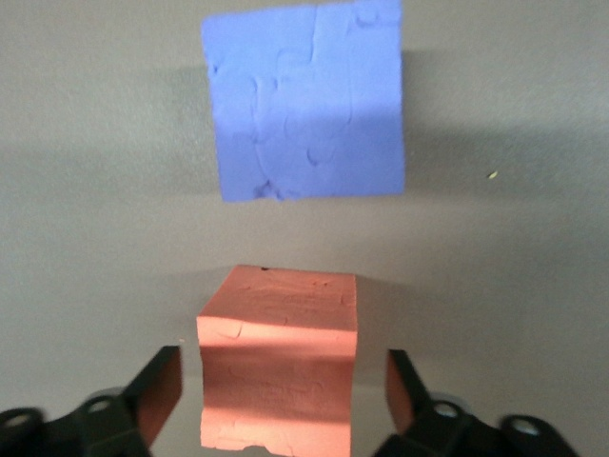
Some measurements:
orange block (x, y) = (277,367)
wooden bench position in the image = Not found
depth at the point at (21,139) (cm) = 18.6
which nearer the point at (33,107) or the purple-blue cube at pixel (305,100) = purple-blue cube at pixel (305,100)
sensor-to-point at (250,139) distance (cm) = 11.8
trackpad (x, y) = Not found
